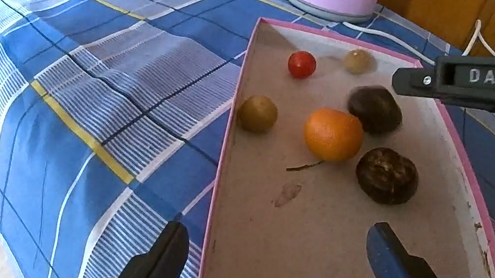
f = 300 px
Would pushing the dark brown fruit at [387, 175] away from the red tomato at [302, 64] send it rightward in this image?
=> Yes.
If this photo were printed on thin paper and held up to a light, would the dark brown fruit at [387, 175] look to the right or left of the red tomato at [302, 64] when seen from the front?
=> Right.
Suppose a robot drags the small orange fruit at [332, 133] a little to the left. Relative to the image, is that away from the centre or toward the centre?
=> Toward the centre.
